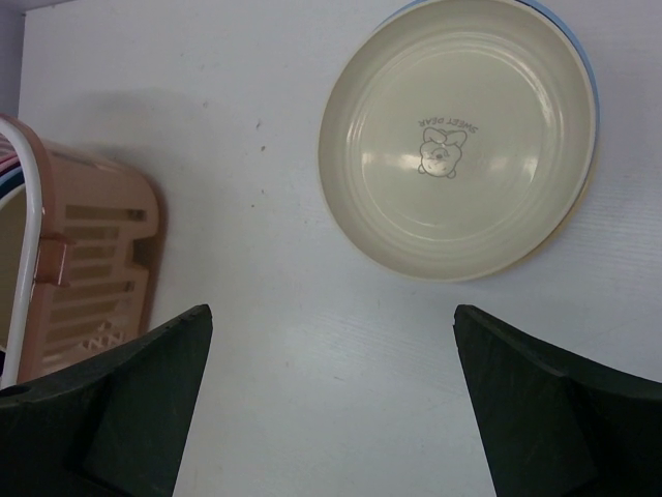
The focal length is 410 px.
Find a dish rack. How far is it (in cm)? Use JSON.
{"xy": [90, 232], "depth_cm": 41.3}
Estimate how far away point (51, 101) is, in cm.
65.1
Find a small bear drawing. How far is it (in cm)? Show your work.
Pixel: (442, 145)
Opposite edges: (436, 176), (446, 131)
Apparent size = √((446 - 436)² + (176 - 131)²) = 46 px
Real size ≈ 3.2 cm
Distance = focal length · real size / apparent size = 410 · 3.2 / 46 = 28.5 cm
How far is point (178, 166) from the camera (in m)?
0.505
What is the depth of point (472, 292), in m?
0.333
